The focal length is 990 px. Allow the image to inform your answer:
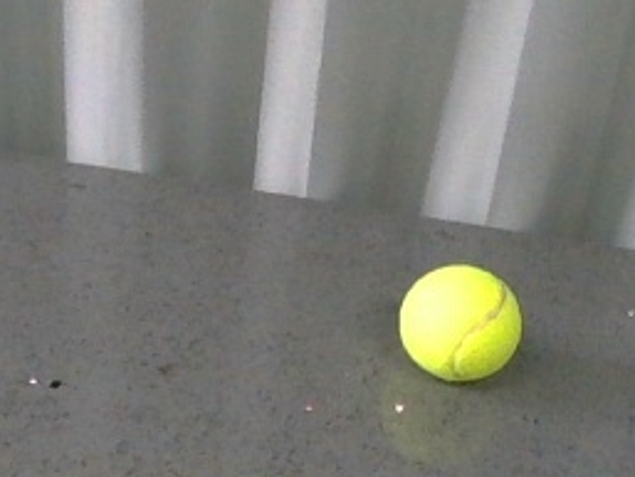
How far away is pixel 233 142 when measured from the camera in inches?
29.92

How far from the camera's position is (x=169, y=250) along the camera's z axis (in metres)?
0.677

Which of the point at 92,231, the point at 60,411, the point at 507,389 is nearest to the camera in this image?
the point at 60,411

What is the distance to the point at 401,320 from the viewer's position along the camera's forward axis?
0.585 m

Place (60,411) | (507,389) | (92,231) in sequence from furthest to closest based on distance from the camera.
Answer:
1. (92,231)
2. (507,389)
3. (60,411)

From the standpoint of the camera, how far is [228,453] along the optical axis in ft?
1.643

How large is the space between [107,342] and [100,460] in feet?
0.339

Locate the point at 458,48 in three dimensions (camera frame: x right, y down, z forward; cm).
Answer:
(9.3, -12.9, 70.5)

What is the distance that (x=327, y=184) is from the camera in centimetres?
76.7

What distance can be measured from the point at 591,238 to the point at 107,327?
0.379 m

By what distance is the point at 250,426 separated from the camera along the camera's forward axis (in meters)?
0.524

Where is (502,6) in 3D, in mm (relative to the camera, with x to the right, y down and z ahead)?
(119, -152, 688)

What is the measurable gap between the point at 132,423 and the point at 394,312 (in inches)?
8.03

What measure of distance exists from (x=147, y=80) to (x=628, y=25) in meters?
0.331

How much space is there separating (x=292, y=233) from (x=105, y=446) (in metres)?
0.272

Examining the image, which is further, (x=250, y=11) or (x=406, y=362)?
(x=250, y=11)

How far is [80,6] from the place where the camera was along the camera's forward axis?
0.718 metres

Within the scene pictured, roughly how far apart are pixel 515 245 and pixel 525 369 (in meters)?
0.163

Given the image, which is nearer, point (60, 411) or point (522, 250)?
point (60, 411)

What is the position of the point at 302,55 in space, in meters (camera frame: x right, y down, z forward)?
(-0.012, -0.130, 0.717)

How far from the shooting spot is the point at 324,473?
50.0 cm

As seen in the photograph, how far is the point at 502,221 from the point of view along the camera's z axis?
2.498 ft
